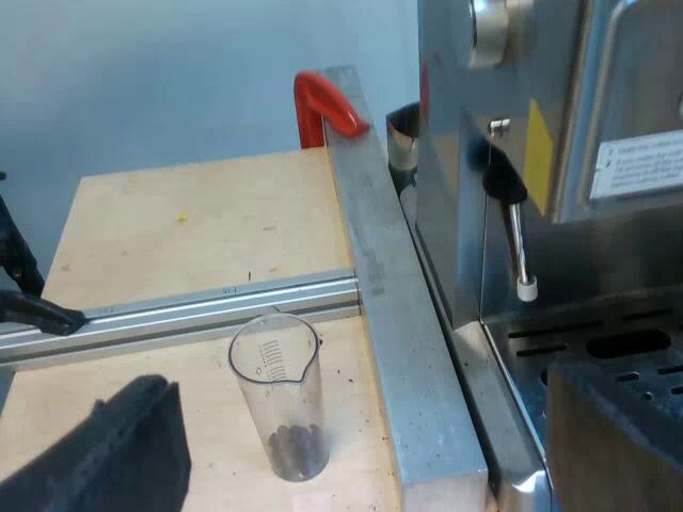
Input: how far is the espresso machine at (x=555, y=160) from point (x=394, y=444) in real life
In millimeters, please. Roughly is fine.
Output: 206 mm.
Input: Estimate depth: the espresso machine at (x=555, y=160). In millimeters, please. Roughly is fine.
Output: 245 mm.
Input: what depth is point (x=524, y=326) at
In millimeters, please. Roughly is fine.
Output: 434 mm.
Input: Can you tell how far point (x=45, y=102) is from the camera? In millimeters, please. Roughly is fine.
Output: 1151 mm.
Input: How far is point (x=520, y=100) located from point (x=163, y=124)? In millimeters, please. Roughly is fine.
Output: 1046 mm.
